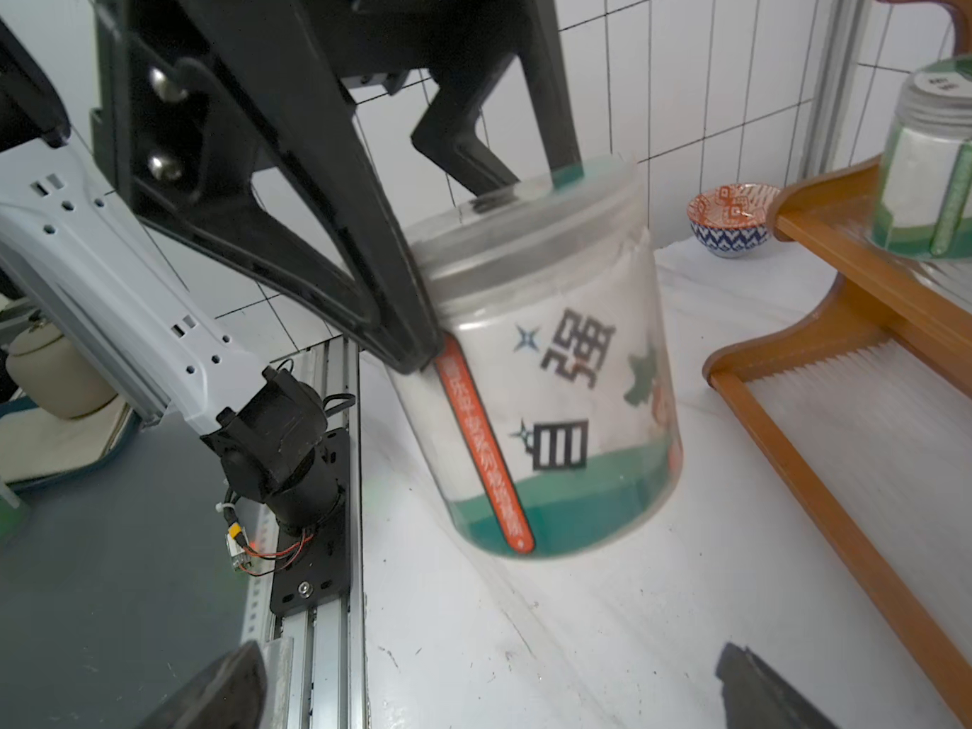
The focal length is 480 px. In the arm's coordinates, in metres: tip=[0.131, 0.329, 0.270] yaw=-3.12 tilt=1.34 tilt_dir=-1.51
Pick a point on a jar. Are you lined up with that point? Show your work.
Jar: pixel (556, 392)
Where the gripper would land if lowered vertically: below the image
Offset right in the image ≈ 0.020 m
Offset up in the image ≈ 0.037 m
Image right, in the arm's axes = (cos(yaw), sin(yaw)) = (cos(-3.12), sin(-3.12)) = (-1.000, -0.022)
Image up, in the arm's axes = (-sin(yaw), cos(yaw)) = (0.022, -1.000)
Move = offset right * image right + offset up * image up = 0.020 * (-1.000, -0.022) + 0.037 * (0.022, -1.000) = (-0.019, -0.037) m
Goal = tip + move = (0.131, 0.329) + (-0.019, -0.037) = (0.112, 0.292) m
Distance to move = sqrt((-0.019)^2 + (-0.037)^2) = 0.042 m
Lined up (within 0.02 m)? 0.042 >= 0.02, so no
